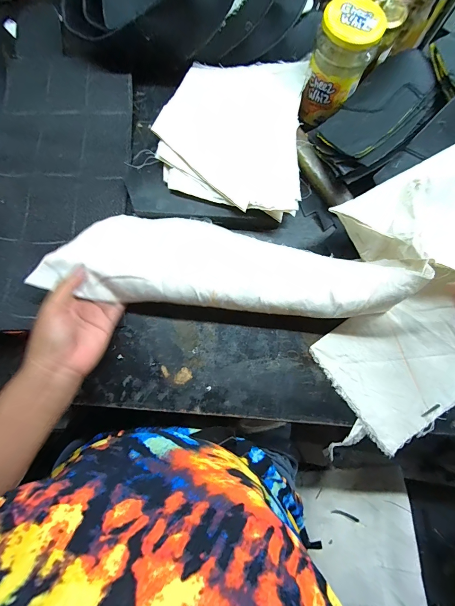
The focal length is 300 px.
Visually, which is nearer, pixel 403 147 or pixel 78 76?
pixel 403 147

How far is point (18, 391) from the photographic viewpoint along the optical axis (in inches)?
11.44

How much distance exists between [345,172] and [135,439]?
0.400 m

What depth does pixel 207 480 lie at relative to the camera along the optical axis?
264 mm

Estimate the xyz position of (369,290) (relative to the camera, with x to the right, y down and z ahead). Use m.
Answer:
(0.164, -0.014, 0.350)

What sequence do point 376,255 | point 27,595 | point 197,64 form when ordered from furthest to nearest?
point 197,64, point 376,255, point 27,595

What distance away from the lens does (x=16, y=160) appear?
0.429 metres

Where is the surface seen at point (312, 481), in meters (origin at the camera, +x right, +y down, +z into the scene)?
(0.154, 0.325, 0.552)

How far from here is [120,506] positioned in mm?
228

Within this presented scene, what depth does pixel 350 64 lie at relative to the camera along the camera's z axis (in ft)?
1.220

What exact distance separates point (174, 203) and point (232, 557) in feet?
1.231

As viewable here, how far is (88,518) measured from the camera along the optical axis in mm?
211

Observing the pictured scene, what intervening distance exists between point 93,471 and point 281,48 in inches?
23.35

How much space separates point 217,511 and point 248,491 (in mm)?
39

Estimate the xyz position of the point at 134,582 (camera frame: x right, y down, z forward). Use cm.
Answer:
(-5.5, 16.6, 18.0)

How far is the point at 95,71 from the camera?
1.534ft

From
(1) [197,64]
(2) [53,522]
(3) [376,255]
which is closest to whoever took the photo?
(2) [53,522]

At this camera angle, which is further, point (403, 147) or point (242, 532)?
point (403, 147)

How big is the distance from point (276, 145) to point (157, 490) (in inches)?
16.86

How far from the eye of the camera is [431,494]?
1.965 ft

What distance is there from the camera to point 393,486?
54.5 centimetres

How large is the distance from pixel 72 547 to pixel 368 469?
53.2cm

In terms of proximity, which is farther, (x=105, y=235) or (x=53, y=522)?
(x=105, y=235)
